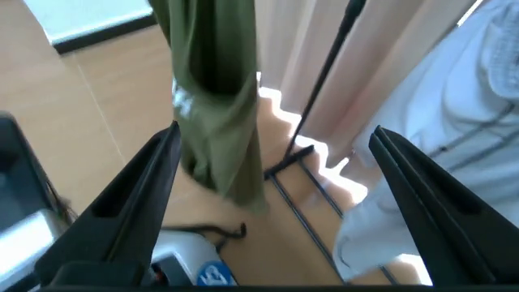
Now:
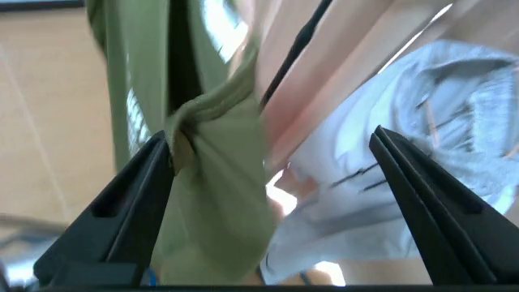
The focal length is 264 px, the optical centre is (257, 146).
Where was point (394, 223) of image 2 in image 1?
[494, 208]
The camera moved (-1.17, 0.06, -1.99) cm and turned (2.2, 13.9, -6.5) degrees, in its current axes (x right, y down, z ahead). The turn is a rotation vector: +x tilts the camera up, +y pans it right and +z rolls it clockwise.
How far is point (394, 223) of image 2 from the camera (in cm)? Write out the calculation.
Match in image 1: (494, 208)
Lens distortion: small
Corrected for the turn = (494, 208) rotated by (-2.2, -13.9, 6.5) degrees = (392, 228)
Shift in y = 228 - 223 = 5 px, too small to triangulate
Estimated depth ~ 40.0 cm
